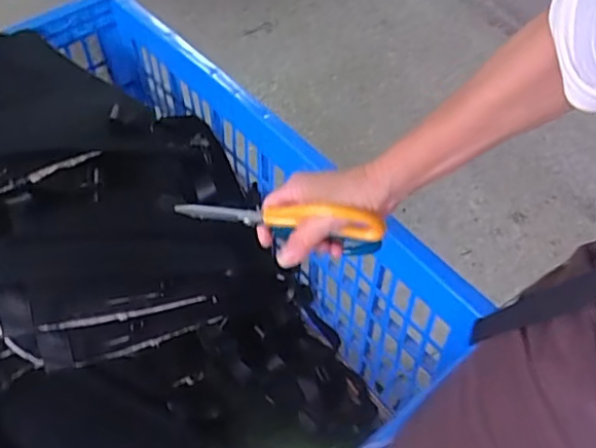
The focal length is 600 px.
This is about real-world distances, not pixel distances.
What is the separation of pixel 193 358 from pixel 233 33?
1.09m

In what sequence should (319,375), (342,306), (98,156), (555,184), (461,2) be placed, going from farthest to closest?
(461,2) > (555,184) > (319,375) > (342,306) > (98,156)

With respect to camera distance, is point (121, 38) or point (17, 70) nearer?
point (17, 70)

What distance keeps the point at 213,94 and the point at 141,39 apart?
204 mm

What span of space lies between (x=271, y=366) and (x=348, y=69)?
905 millimetres

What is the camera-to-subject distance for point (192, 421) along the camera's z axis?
814mm

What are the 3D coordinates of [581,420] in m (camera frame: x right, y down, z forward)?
(0.200, 0.139, 0.422)

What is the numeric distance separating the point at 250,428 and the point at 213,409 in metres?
0.06

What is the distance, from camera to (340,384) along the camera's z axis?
973 mm

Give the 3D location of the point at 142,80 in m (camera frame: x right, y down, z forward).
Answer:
(-0.286, -0.263, 1.098)

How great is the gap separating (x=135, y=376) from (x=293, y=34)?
113.5cm

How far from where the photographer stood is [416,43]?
1.64 metres

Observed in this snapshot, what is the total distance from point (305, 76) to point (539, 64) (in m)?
1.18

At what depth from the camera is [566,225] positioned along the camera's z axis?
1250 mm

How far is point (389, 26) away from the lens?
5.608 feet

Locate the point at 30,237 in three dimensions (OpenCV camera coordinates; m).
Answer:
(-0.323, 0.017, 0.721)

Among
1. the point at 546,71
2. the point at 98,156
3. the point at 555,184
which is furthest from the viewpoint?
the point at 555,184

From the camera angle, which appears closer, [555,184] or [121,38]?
[121,38]

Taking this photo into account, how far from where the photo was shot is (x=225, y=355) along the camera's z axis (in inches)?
36.01

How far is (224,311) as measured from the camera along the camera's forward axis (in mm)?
823

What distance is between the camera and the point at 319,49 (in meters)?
1.64

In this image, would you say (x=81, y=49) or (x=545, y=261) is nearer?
(x=81, y=49)

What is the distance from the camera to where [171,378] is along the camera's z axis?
86.7 cm
